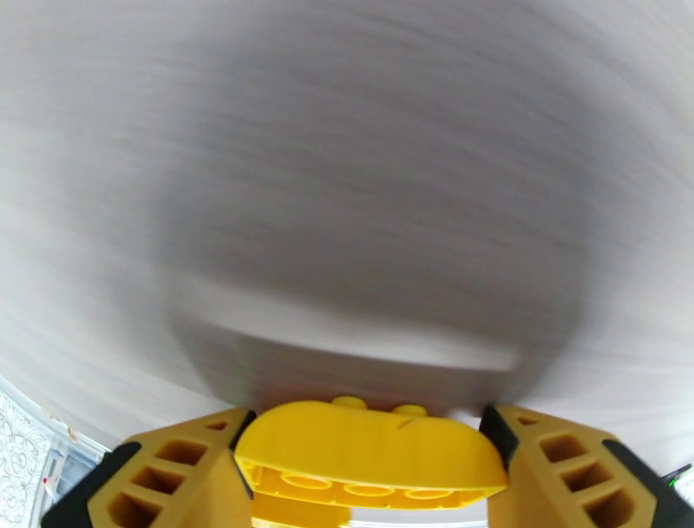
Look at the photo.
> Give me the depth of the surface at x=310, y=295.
Approximately 2.6 inches.
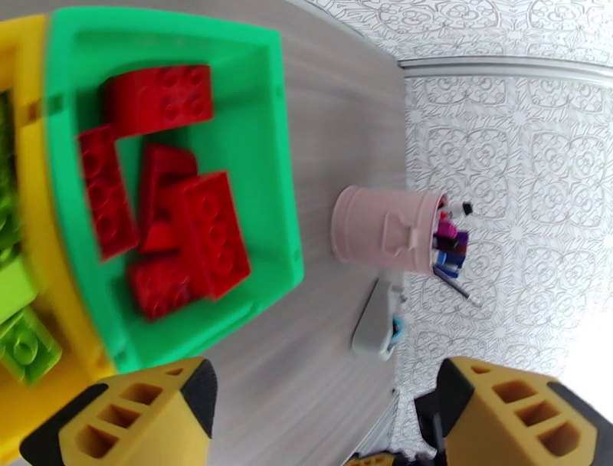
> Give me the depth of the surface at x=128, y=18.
Approximately 3.0 inches.
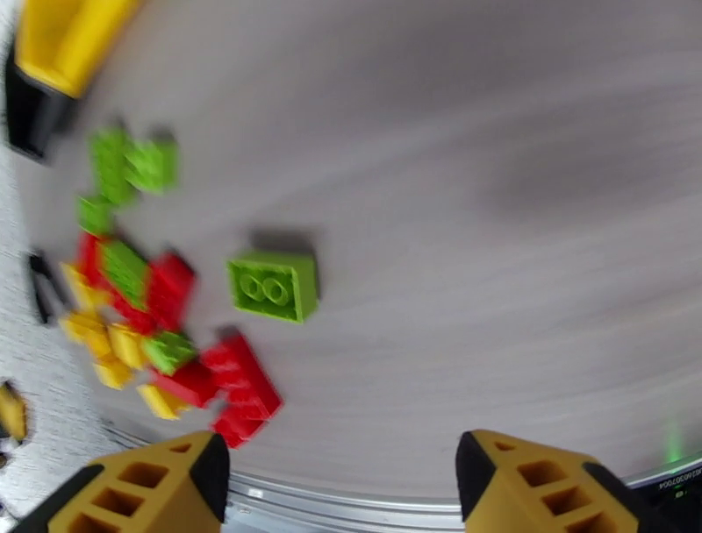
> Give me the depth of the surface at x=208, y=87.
Approximately 7.6 inches.
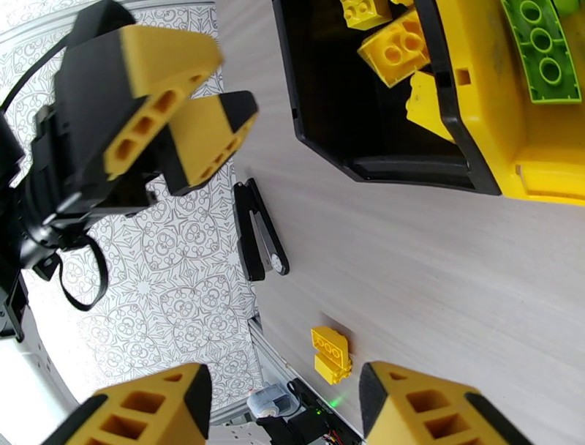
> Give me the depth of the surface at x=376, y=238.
Approximately 10.8 inches.
